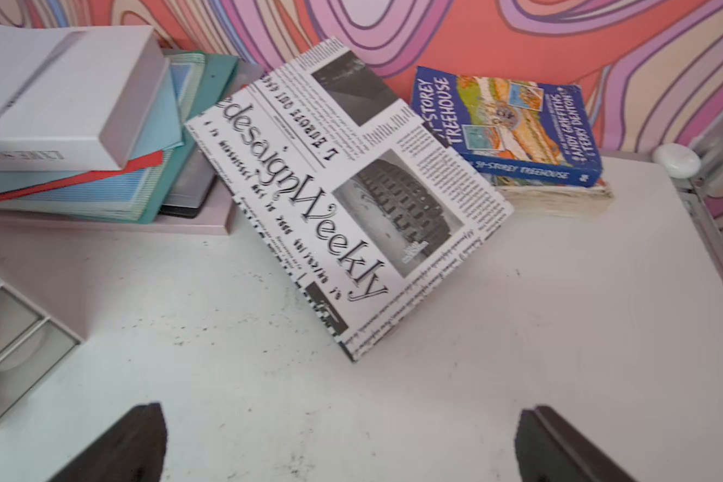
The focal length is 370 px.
Input: If the gripper moves 0.4 m in the direction it points, is it still short of the folded newspaper at (353, 209), or not? Answer yes or no.
Output: no
Input: Follow the gripper's pointing line: does it get within 0.021 m of the folded newspaper at (353, 209)? Answer yes or no.
Output: no
